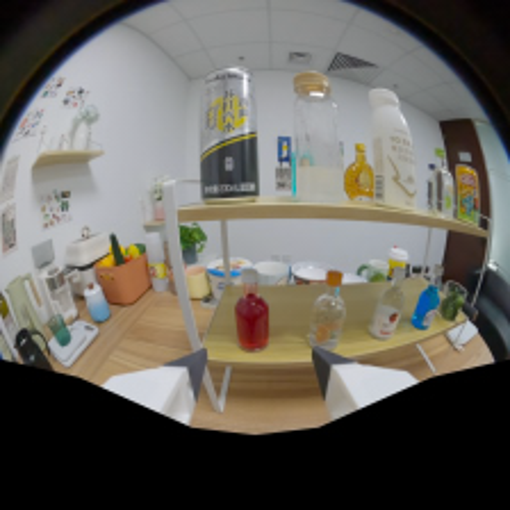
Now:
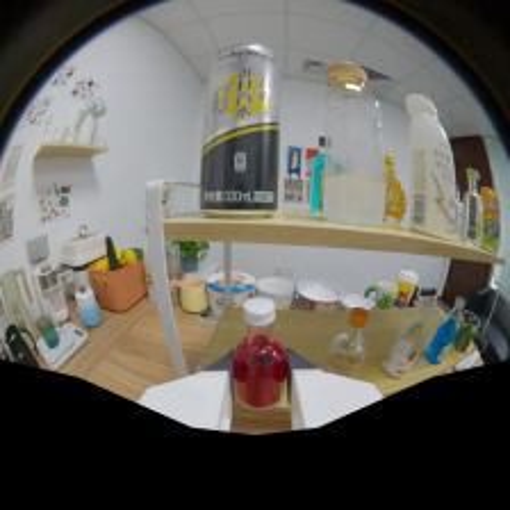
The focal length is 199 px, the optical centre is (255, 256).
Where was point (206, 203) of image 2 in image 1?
[206, 194]
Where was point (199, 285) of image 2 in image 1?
[200, 272]
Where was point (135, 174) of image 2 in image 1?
[130, 173]
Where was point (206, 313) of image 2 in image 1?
[208, 298]
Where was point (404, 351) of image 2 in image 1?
[385, 313]
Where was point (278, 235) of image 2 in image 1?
[259, 213]
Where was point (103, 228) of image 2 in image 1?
[105, 228]
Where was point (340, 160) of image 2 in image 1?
[305, 154]
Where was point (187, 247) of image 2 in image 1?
[186, 240]
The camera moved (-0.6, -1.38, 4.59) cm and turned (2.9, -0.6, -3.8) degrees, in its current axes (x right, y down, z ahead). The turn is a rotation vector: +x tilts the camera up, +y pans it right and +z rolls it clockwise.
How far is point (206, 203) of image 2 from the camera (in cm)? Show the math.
In image 1: (206, 194)
Lens distortion: small
Corrected for the turn = (206, 194) rotated by (-2.9, 0.6, 3.8) degrees = (213, 202)
Disparity in x = 213 − 206 = 7 px, too small to triangulate
Depth ≈ 12.1 cm
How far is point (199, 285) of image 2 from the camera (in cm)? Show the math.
In image 1: (200, 272)
Lens distortion: small
Corrected for the turn = (200, 272) rotated by (-2.9, 0.6, 3.8) degrees = (201, 278)
Disparity in y = 278 − 285 = -7 px, too small to triangulate
Depth ≈ 58.0 cm
